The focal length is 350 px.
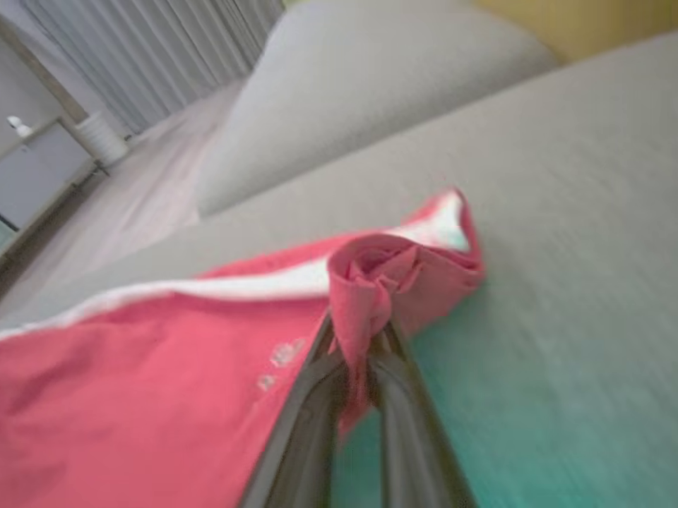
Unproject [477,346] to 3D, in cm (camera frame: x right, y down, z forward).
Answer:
(5.5, 3.7, 13.3)

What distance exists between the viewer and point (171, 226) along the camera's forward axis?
4.830 ft

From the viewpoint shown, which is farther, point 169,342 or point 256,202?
point 256,202

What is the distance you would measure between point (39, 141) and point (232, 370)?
2966 millimetres

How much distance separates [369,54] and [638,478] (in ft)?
2.030

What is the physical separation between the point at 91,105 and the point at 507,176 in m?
3.918

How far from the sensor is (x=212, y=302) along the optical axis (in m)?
0.195

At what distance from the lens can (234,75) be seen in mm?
3383

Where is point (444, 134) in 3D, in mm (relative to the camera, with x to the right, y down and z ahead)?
(82, -92, 272)

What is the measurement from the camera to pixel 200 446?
0.446 feet

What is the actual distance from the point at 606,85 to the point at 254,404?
0.977 ft

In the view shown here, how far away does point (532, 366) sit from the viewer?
0.120 meters

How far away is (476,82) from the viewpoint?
44.1cm

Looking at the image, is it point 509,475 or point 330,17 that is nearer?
point 509,475

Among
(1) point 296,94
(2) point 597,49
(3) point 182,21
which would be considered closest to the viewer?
(2) point 597,49

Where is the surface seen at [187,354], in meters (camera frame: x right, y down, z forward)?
(-0.078, 0.052, 0.178)

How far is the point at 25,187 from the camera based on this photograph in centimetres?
212.6

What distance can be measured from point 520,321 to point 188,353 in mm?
157

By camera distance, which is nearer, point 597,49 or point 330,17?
point 597,49

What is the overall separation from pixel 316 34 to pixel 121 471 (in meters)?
0.998

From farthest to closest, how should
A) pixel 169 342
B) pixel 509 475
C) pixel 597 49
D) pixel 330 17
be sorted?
pixel 330 17
pixel 597 49
pixel 169 342
pixel 509 475

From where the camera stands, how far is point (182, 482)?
4.95 inches

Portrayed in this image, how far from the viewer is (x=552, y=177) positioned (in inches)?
7.25
